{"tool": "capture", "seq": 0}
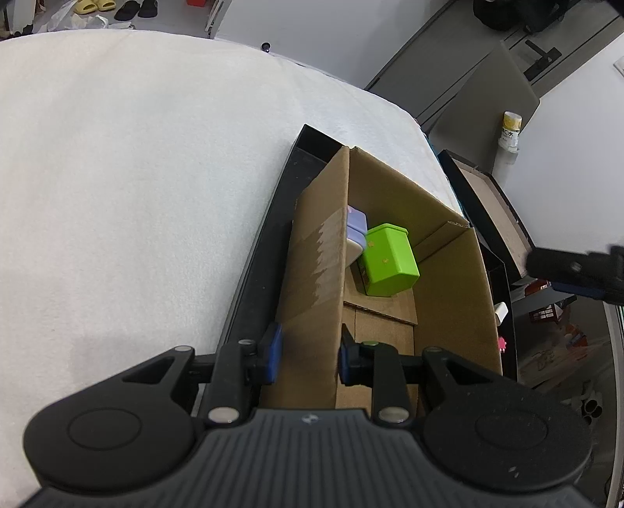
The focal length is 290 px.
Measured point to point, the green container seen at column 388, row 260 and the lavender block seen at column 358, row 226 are 1.6 in apart.
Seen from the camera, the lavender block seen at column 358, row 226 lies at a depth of 9.1 in.
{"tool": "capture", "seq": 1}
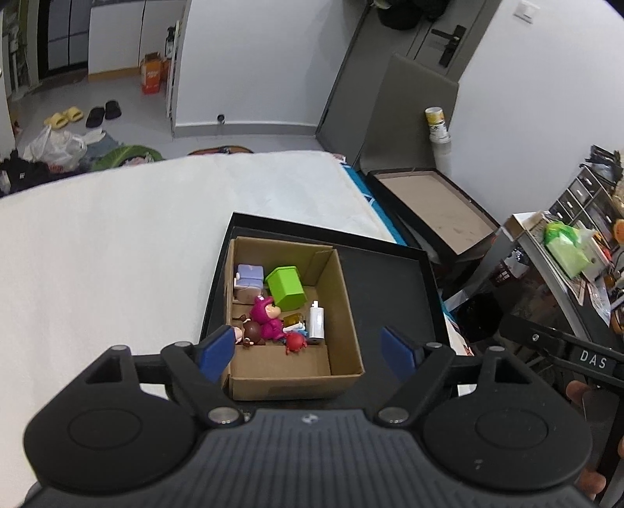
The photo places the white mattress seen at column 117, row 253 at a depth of 16.4 in.
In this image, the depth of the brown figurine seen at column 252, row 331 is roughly 14.8 in.
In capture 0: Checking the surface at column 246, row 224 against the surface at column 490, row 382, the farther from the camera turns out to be the surface at column 246, row 224.
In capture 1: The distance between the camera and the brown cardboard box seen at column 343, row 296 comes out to 14.8 in.
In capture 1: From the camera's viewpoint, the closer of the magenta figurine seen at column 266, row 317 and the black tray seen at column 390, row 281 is the magenta figurine.
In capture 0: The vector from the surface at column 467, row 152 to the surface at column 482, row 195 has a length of 6.3 in.
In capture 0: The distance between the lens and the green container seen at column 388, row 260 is 9.4 in.
